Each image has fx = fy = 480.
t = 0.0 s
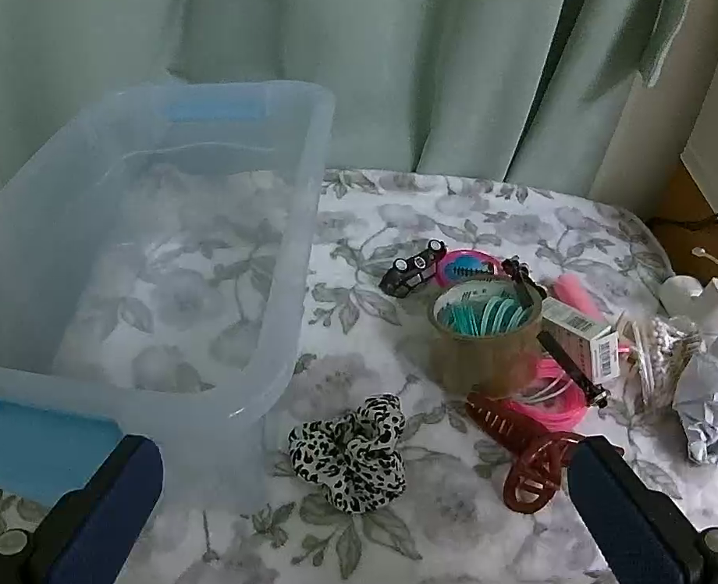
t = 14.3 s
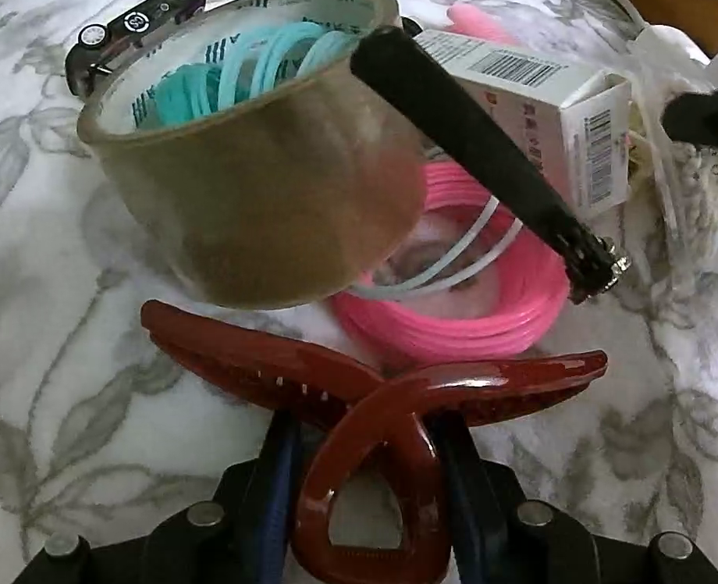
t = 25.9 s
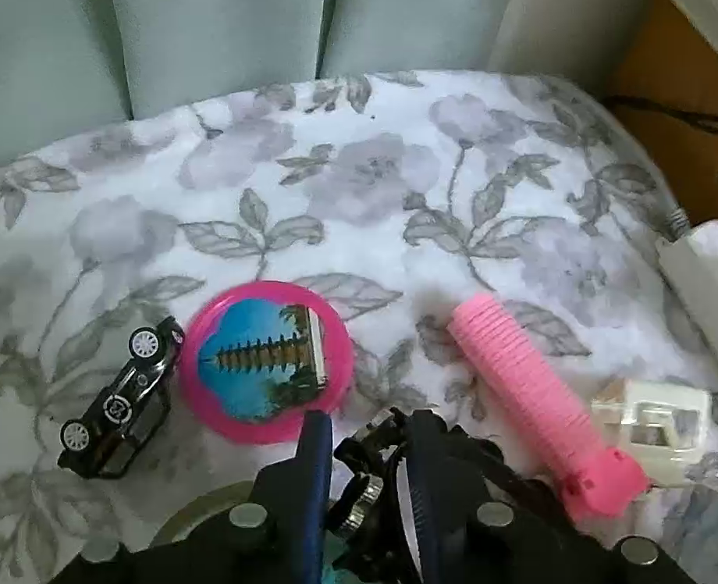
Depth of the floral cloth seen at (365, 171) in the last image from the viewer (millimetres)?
247
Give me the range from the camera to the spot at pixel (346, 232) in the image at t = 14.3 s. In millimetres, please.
114
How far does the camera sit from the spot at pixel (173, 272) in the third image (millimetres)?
211
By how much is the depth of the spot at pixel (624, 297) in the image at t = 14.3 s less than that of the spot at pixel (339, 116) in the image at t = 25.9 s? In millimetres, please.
89
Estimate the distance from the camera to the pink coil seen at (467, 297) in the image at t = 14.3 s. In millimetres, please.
154
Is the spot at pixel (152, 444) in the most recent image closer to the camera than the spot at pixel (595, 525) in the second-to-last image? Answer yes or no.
No
